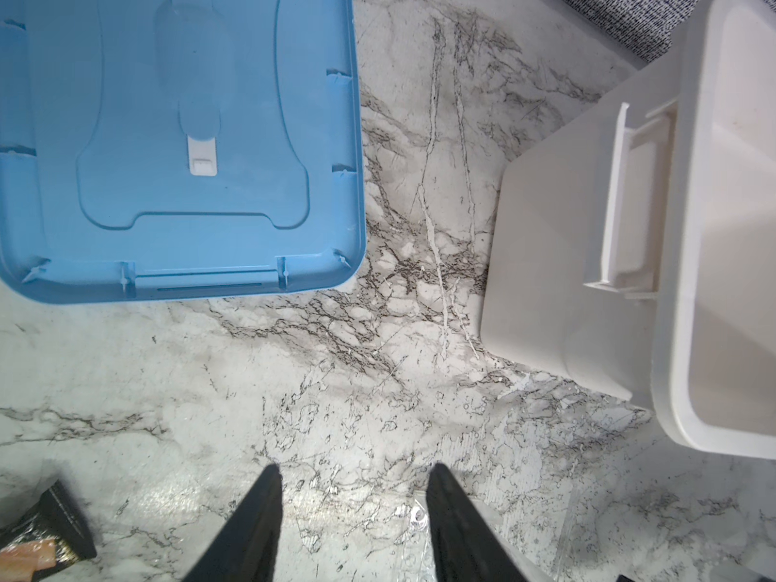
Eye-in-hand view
1. The white bin @ <644, 296> won't move. To reach it, does the white plastic latch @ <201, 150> go up or down in the image?
down
2. Which horizontal direction in the frame leads the white bin @ <644, 296> to the white plastic latch?
left
3. Left or right in the image: which way should the blue lid be moved to line up with the gripper?
right
4. which direction does the dark snack packet need to be dragged to reach the white plastic latch, right or left?
right
